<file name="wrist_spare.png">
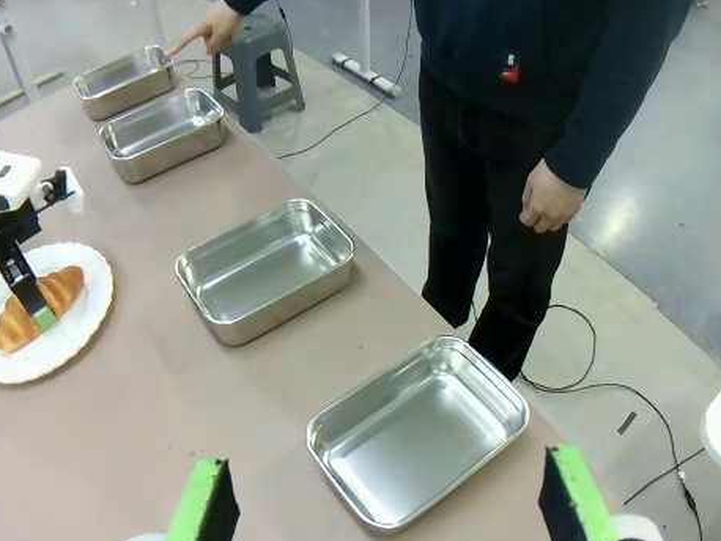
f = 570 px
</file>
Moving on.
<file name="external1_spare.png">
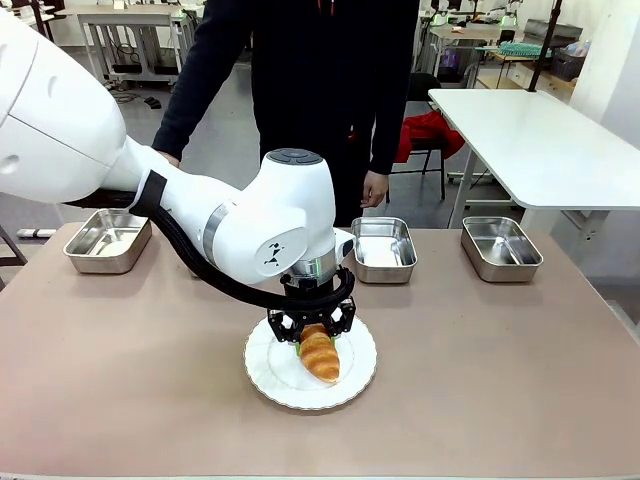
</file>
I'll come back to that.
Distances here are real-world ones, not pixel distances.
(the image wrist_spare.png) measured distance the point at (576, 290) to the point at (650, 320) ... 0.9 ft
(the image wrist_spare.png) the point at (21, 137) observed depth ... 3.1 ft
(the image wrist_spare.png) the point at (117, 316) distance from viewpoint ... 2.1 ft
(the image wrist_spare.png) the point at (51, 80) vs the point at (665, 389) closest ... the point at (665, 389)
